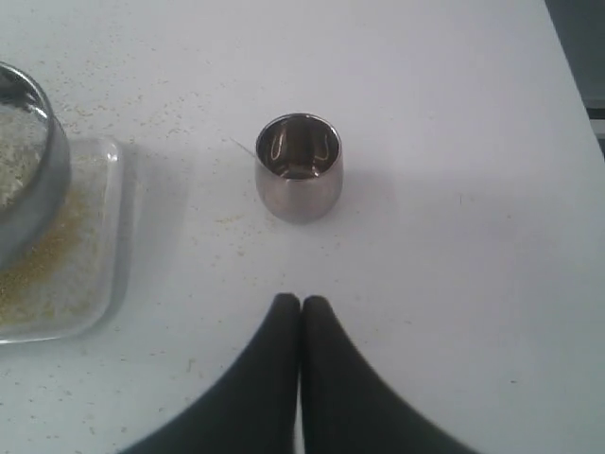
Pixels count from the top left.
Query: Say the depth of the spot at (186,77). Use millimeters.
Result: roughly 516 millimeters
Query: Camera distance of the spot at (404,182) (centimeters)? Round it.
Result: roughly 44 centimeters
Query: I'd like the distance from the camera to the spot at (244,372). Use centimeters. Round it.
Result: roughly 8 centimeters
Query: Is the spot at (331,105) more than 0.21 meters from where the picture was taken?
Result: yes
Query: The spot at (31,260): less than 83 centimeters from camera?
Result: yes
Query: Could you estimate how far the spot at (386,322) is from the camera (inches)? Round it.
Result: roughly 14 inches
